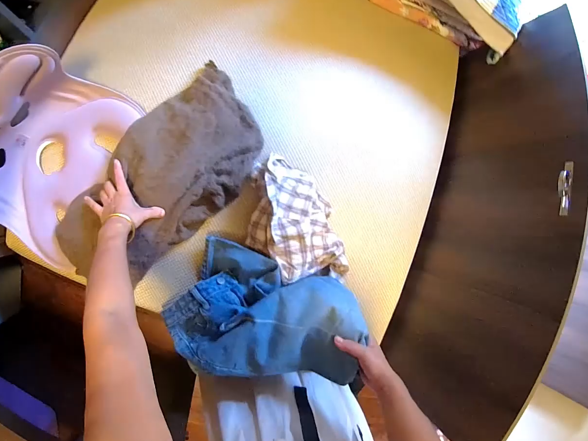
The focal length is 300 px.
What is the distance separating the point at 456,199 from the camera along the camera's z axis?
26.60 inches

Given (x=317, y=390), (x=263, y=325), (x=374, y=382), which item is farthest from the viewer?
(x=317, y=390)

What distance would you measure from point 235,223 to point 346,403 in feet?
1.808

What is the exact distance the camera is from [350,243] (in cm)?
67.0

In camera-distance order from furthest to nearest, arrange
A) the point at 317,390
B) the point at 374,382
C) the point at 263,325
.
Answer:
the point at 317,390, the point at 263,325, the point at 374,382

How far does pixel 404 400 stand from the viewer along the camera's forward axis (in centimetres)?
38.9

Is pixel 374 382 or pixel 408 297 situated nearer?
pixel 374 382

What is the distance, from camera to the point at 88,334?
258 millimetres

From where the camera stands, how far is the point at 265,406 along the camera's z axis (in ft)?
1.855

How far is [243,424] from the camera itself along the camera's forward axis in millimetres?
533

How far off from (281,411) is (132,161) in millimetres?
603

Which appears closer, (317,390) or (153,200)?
(153,200)

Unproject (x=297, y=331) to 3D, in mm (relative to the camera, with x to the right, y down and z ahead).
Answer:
(8, 196, 503)

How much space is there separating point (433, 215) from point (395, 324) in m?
0.297

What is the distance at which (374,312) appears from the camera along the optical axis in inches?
27.22

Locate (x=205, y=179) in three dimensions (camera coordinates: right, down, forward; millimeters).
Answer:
(-174, -83, 574)

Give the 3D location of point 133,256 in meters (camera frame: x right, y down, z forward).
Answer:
(-0.325, 0.068, 0.540)

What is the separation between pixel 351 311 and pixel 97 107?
672 mm

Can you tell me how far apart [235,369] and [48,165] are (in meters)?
0.619

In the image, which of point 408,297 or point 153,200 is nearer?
point 153,200

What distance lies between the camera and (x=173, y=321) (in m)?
0.560

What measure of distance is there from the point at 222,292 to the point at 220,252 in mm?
80

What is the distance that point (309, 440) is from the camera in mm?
438
